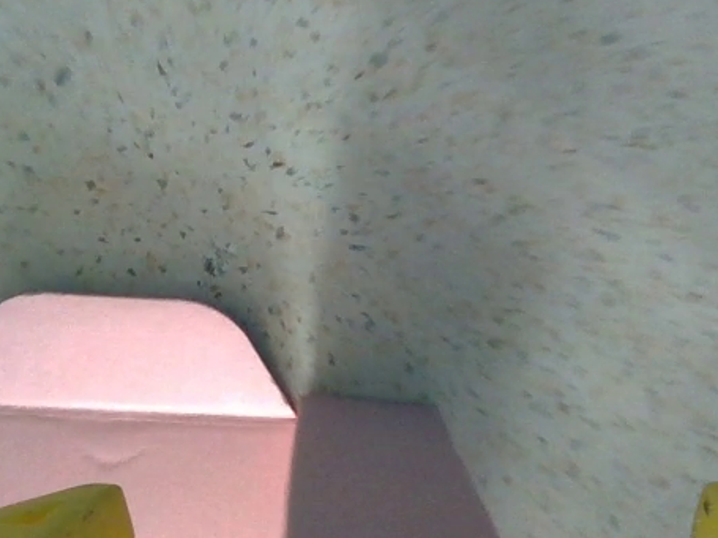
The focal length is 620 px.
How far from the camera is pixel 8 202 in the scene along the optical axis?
0.587ft

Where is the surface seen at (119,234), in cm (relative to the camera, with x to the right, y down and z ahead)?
(-6.7, -1.0, 17.9)

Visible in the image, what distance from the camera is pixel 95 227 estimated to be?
0.179 metres

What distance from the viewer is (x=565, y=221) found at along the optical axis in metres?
0.172

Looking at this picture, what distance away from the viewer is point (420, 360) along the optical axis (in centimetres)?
18.0

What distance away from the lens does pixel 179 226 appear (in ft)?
0.583

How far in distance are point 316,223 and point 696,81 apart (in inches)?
4.44

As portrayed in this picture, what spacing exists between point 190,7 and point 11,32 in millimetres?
48

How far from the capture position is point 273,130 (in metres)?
0.173

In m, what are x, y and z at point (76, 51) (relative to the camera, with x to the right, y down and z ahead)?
(-0.076, -0.058, 0.172)

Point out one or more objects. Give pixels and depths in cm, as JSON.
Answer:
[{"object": "paper box", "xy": [210, 500], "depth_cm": 18.9}]

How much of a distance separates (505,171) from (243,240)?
0.076m

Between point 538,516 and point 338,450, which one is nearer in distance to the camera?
point 338,450

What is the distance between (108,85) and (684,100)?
15.8cm

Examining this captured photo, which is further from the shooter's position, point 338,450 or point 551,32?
point 551,32

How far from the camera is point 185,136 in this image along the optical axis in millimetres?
174

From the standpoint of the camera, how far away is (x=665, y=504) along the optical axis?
18.3 cm
